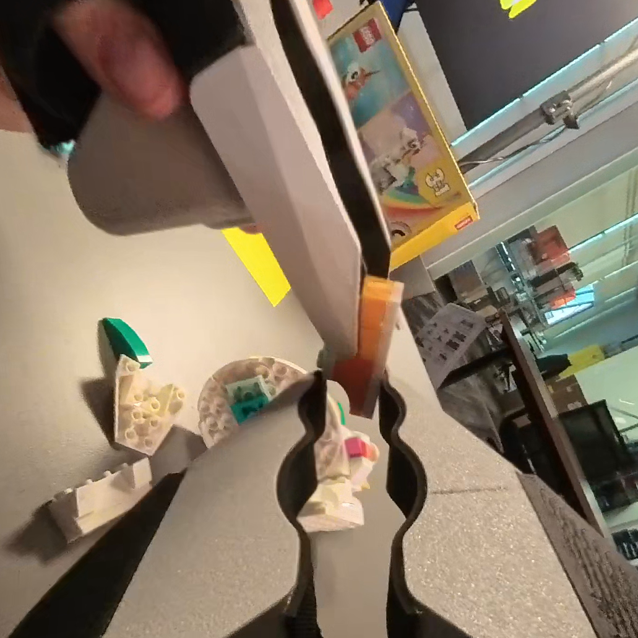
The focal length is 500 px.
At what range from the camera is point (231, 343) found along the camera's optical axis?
0.940 ft

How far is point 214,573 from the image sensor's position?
7.1 centimetres

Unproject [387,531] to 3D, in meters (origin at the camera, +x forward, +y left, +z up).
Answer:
(0.326, -0.049, -0.152)

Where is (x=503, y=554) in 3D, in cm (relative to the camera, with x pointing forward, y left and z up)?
(7.0, -2.9, -3.7)

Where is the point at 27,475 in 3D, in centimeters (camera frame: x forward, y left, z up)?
(15.1, 8.8, -4.9)

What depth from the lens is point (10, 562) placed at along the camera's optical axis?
0.13 meters

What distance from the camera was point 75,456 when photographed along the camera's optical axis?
0.549ft

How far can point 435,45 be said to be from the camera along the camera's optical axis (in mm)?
1973

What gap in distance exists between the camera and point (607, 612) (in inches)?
2.34

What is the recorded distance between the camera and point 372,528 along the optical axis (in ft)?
1.02

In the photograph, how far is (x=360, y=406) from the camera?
5.28 inches

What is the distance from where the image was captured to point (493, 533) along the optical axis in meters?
0.07
